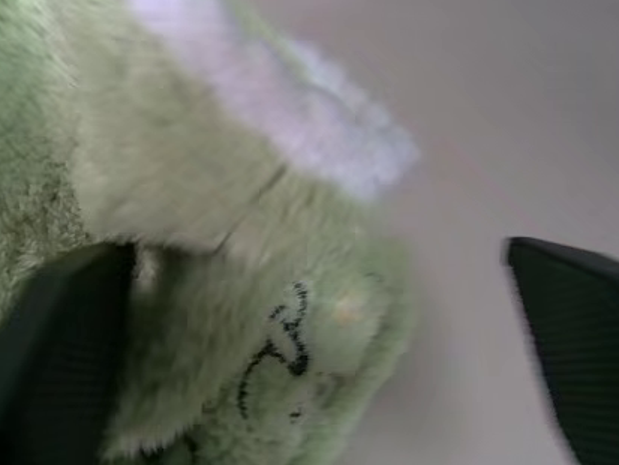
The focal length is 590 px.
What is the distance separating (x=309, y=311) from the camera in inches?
3.84

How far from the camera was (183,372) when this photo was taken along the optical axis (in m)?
0.090

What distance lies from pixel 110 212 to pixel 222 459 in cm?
4.2

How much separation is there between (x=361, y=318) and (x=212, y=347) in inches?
1.02

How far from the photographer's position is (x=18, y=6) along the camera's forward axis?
9.7 centimetres

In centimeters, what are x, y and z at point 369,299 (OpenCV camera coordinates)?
(1.0, 1.1, 10.2)

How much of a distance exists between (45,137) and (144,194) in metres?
0.022

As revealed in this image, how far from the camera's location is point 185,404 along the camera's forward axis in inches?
3.58

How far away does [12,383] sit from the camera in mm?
61

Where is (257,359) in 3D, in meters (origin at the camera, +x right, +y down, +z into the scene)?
(-0.008, 0.020, 0.095)

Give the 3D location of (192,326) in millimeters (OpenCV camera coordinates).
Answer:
(-18, 14, 91)

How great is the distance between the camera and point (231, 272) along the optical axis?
0.092 m

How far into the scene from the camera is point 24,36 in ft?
0.316

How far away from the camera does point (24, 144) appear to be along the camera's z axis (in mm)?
95

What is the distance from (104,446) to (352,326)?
43 mm

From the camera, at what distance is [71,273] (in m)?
0.074

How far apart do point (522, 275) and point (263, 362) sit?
0.045 metres
